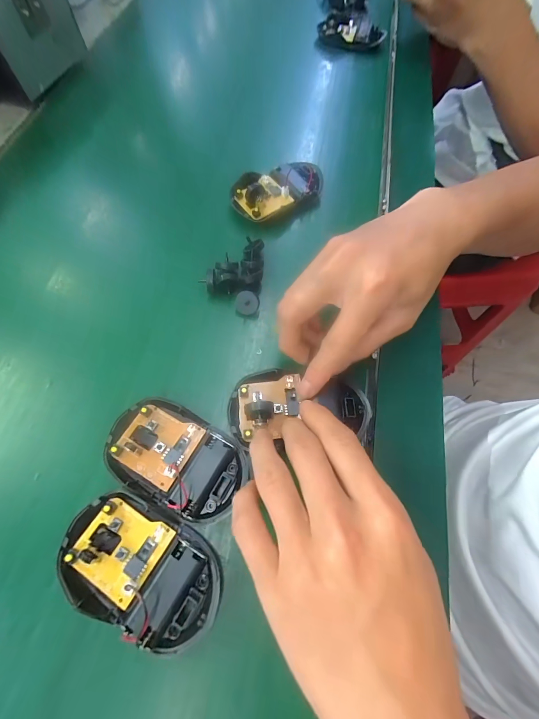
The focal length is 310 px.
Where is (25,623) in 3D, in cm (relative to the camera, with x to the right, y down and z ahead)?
(-13.9, 15.1, 17.4)

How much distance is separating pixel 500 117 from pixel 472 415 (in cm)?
49.9

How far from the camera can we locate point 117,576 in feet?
0.58

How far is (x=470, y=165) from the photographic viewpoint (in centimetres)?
51.8

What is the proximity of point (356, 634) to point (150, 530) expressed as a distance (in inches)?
5.02

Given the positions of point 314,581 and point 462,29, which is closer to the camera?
point 314,581

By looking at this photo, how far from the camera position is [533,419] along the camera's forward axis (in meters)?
0.27

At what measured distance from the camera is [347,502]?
0.442 feet

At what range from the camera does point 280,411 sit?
216mm

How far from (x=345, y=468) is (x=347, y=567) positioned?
0.131ft

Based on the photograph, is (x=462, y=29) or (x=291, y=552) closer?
(x=291, y=552)

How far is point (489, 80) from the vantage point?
445 mm

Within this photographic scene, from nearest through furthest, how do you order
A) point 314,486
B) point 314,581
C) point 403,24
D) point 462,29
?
point 314,581 → point 314,486 → point 462,29 → point 403,24

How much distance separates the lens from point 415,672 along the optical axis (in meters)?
0.11

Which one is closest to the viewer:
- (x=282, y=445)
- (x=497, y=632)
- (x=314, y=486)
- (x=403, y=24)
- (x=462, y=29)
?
(x=314, y=486)

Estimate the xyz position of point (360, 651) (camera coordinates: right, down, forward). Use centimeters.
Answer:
(3.4, 11.0, 11.5)

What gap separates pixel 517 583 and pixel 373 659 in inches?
7.10

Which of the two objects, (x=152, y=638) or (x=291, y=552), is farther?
(x=152, y=638)

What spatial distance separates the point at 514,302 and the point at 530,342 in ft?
1.91

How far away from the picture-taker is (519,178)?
250mm

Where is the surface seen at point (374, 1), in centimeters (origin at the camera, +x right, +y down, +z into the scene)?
(18.7, -63.4, 54.2)

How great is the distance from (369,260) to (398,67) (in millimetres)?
597

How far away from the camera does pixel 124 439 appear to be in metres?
0.21
